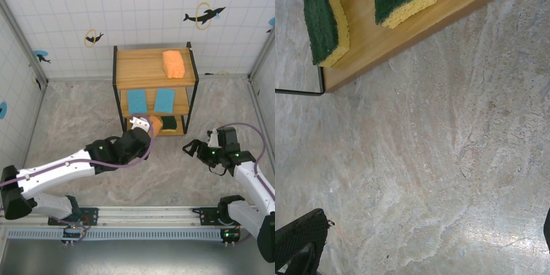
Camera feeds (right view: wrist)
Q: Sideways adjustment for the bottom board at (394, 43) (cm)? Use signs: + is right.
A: -4.2
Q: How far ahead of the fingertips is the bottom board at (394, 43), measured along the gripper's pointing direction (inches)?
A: 7.1
